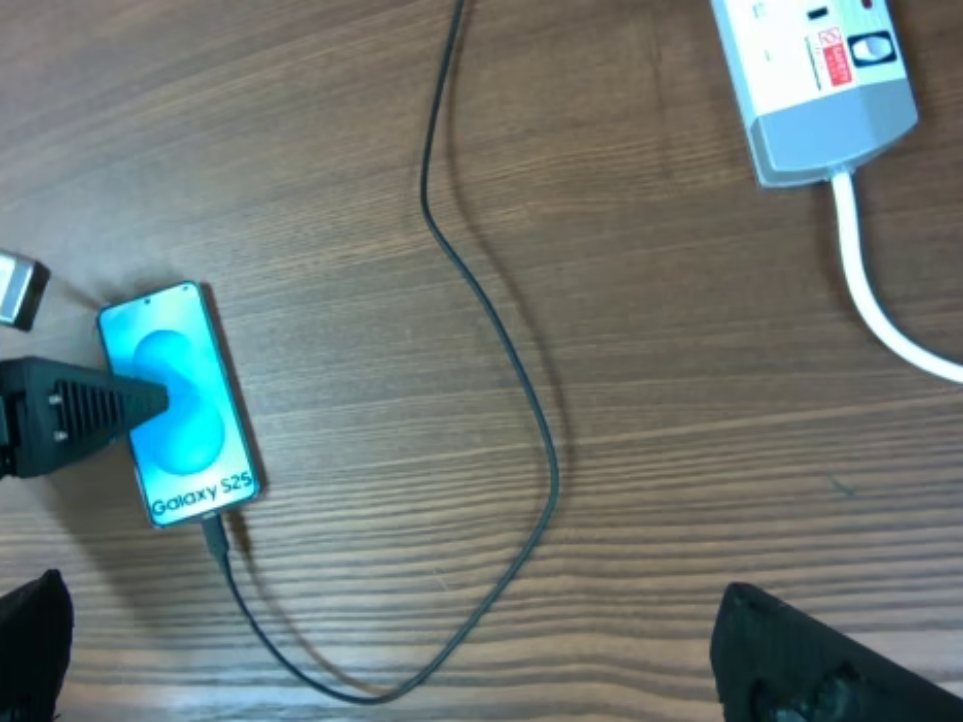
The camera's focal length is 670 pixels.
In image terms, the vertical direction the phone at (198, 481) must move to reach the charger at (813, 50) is up.
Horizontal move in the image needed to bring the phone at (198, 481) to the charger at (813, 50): right.
